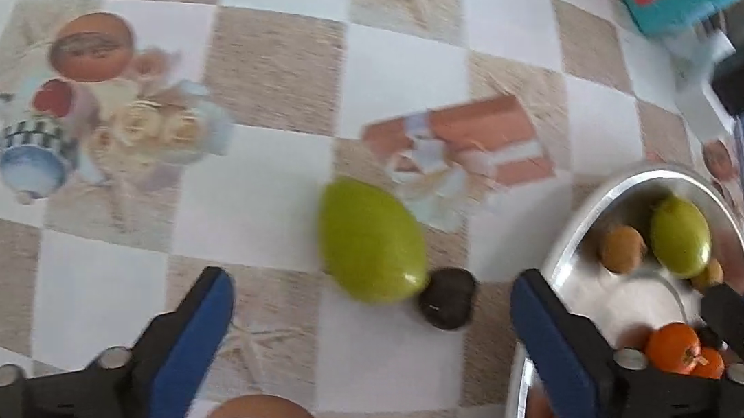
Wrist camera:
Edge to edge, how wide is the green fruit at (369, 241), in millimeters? approximately 39 mm
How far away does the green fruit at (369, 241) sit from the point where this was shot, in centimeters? approximately 14.9 cm
